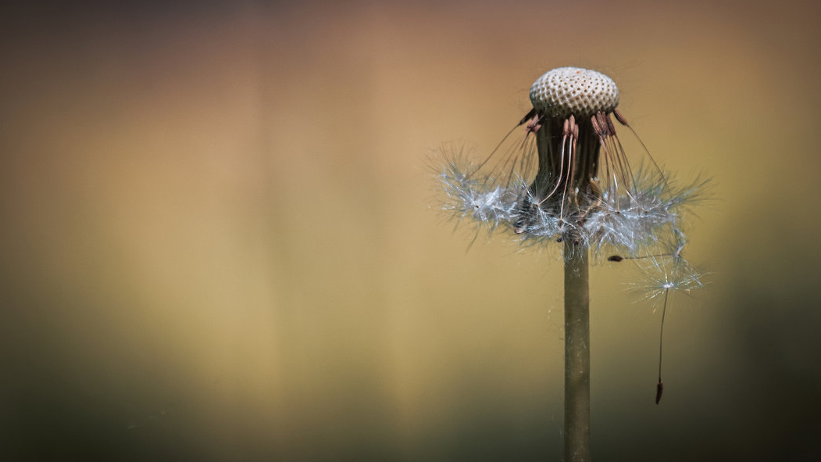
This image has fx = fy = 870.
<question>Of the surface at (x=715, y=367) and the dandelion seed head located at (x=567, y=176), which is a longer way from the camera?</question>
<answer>the surface at (x=715, y=367)</answer>
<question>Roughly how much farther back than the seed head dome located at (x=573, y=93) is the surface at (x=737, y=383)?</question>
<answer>38 mm</answer>
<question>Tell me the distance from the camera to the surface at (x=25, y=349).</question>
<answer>117 mm</answer>
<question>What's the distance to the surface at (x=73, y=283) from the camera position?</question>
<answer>118 mm</answer>
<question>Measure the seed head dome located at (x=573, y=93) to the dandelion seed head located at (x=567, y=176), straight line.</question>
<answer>9 mm</answer>
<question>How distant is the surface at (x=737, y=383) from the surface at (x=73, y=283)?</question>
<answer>94 mm</answer>
